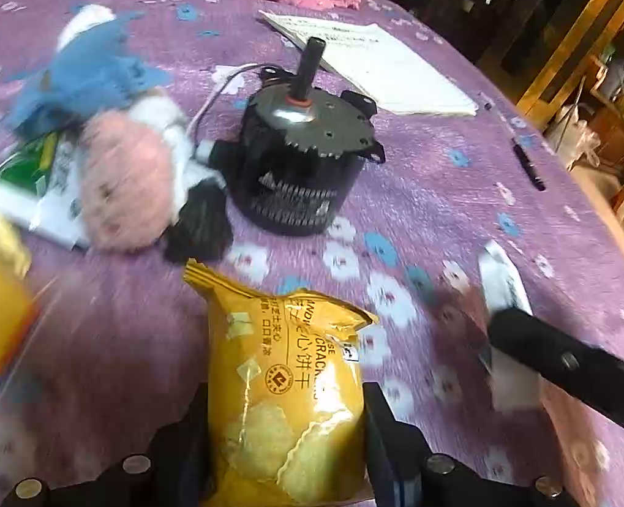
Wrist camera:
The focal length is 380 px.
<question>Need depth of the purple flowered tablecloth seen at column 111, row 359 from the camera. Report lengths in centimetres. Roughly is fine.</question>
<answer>About 11 cm.</answer>
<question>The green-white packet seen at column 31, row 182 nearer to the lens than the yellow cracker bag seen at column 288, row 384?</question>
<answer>No</answer>
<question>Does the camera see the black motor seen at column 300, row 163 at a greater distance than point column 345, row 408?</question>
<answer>Yes</answer>
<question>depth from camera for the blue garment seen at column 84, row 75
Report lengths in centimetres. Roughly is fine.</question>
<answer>12 cm, roughly.</answer>
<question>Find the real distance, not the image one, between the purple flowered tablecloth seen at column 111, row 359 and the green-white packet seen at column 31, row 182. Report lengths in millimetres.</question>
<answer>The distance is about 80 mm.</answer>
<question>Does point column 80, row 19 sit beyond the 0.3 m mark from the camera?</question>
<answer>No</answer>
